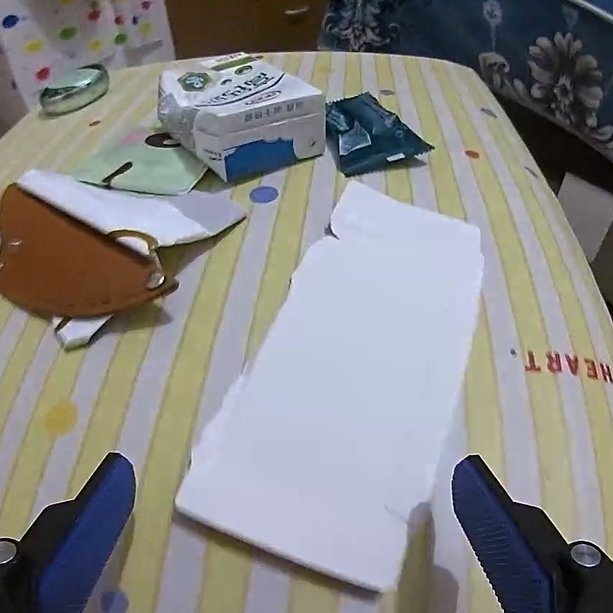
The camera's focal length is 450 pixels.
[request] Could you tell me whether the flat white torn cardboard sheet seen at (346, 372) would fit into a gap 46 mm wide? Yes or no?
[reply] No
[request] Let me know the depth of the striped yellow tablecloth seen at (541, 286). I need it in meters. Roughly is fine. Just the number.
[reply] 0.18
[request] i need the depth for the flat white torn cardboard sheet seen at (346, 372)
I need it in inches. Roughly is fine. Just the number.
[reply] 6
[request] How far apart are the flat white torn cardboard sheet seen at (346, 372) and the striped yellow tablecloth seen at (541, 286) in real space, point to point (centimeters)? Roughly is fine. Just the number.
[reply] 10
